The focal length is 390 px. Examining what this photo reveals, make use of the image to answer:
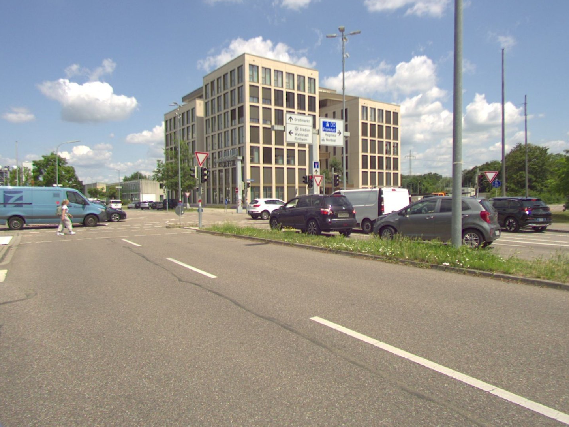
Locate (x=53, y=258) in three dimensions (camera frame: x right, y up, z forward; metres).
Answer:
(-6.30, -1.19, 10.71)

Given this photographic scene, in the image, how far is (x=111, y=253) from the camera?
11.7 metres

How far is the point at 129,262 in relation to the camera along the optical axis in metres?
9.75

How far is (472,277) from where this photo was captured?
678cm

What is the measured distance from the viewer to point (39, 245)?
14115 millimetres

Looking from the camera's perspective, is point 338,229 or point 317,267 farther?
point 338,229

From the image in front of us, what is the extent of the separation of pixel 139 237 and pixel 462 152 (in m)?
14.2

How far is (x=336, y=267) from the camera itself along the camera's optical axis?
8436 millimetres

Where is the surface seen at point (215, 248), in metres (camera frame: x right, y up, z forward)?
(-2.19, -1.08, 12.41)

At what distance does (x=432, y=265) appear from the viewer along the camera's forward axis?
759 cm

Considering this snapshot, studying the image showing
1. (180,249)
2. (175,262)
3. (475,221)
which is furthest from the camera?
(180,249)

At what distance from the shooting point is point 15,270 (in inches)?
348

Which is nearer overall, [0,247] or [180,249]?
[180,249]

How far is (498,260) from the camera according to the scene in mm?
7303

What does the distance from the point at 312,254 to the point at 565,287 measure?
5.80 m

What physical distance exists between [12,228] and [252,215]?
15.3 m

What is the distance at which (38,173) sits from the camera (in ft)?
171

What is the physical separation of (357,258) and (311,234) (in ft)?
18.8

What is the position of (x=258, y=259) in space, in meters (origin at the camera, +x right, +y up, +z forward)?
(-0.66, -1.11, 9.77)

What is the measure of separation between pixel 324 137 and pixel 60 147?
4088cm

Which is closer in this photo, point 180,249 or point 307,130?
point 180,249

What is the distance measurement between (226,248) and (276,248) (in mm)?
1652

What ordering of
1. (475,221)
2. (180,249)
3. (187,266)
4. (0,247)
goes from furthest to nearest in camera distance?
(0,247), (180,249), (475,221), (187,266)
